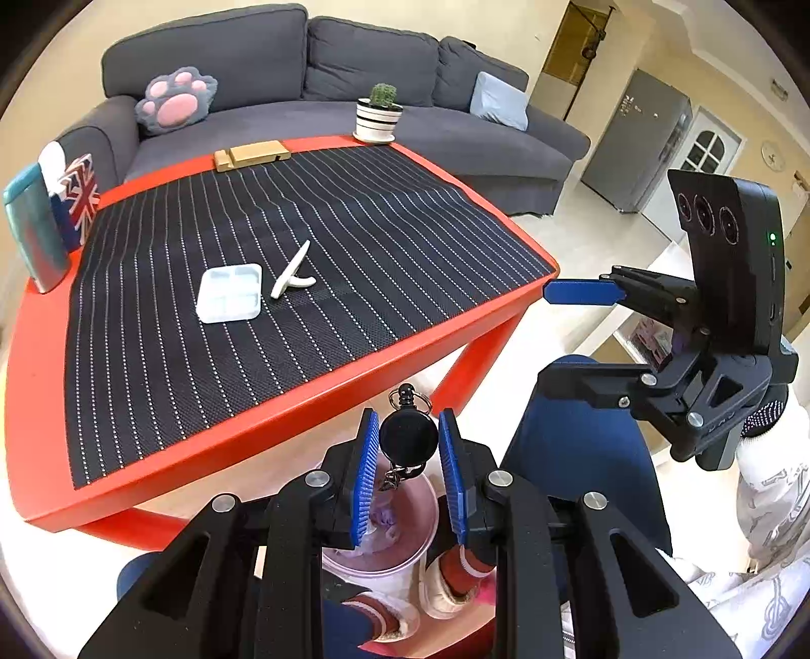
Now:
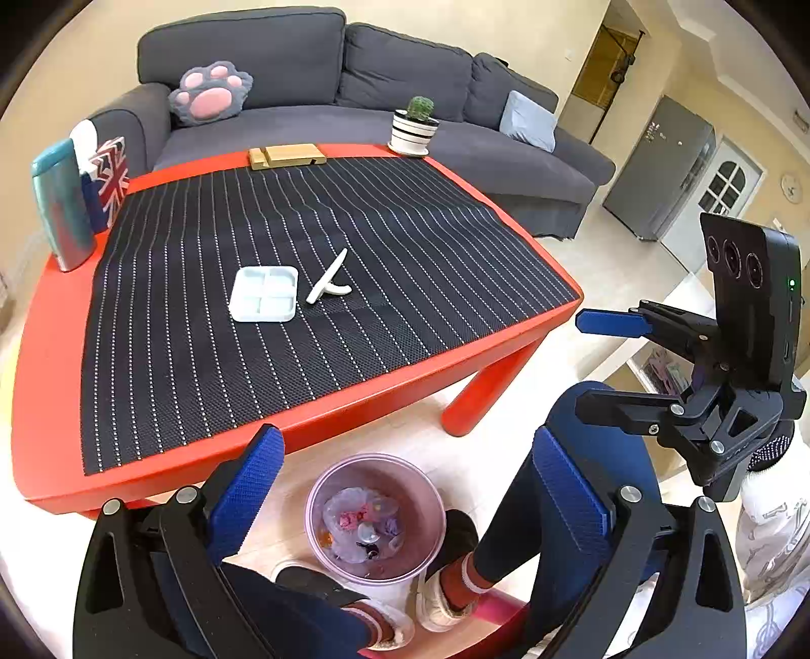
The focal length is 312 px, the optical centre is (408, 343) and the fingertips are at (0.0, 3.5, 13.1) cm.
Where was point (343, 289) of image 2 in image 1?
[307, 281]
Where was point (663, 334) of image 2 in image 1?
[640, 301]
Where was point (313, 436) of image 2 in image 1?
[284, 430]
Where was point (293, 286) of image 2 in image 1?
[257, 283]
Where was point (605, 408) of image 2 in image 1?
[567, 382]
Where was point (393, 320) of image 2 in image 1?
[359, 308]
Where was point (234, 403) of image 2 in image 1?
[206, 404]
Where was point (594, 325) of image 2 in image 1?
[563, 294]
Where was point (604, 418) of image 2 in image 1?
[567, 392]
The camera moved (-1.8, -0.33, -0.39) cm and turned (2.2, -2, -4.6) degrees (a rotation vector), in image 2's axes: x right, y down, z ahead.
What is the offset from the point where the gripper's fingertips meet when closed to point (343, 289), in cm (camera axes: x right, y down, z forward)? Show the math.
Match in image 1: (307, 281)
Lens distortion: too large to triangulate
Estimated depth: about 27.2 cm
Right of the camera: about -5.8 cm
Down from the camera: about -4.9 cm
From the fingertips = (right, down, depth) - fingertips = (-5.8, -4.9, 27.2) - (0.0, 3.5, 13.1) = (-5.8, -8.4, 14.1) cm
If I closed now, would that point be between the fingertips? no
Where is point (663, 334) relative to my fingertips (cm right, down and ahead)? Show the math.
Match in image 1: (640, 301)
Lens distortion: too large to triangulate
Estimated depth: about 16.4 cm
Right of the camera: about 17.9 cm
Down from the camera: about -0.6 cm
From the fingertips = (right, down, depth) - fingertips = (17.9, -0.6, 16.4) - (0.0, 3.5, 13.1) = (17.9, -4.1, 3.3) cm
If I closed now, would that point be between the fingertips? no
